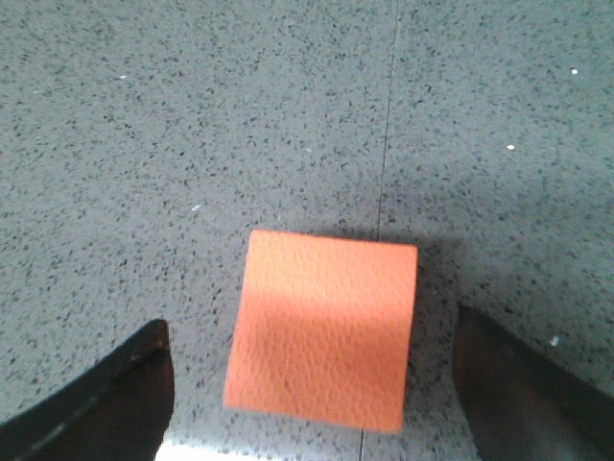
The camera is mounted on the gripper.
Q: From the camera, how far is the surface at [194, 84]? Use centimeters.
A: about 26.9cm
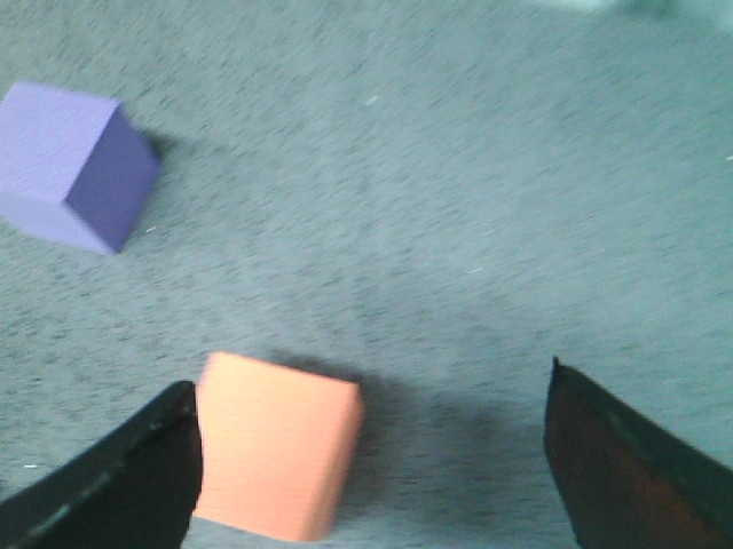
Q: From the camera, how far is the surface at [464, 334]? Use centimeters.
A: about 29.1cm
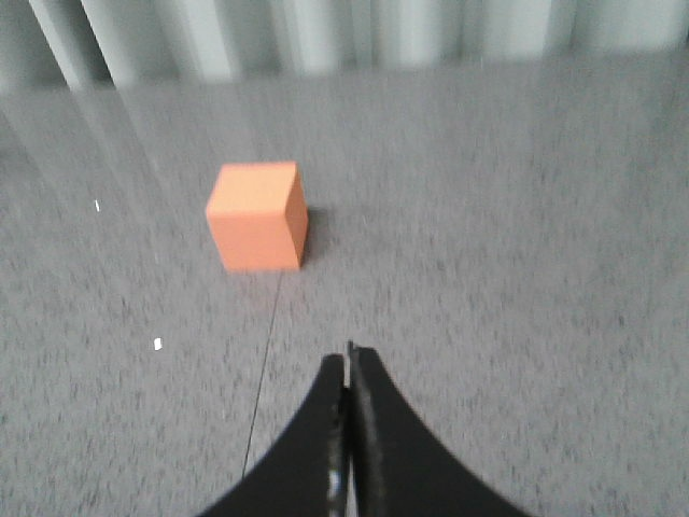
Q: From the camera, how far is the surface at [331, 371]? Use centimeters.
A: about 10.2cm
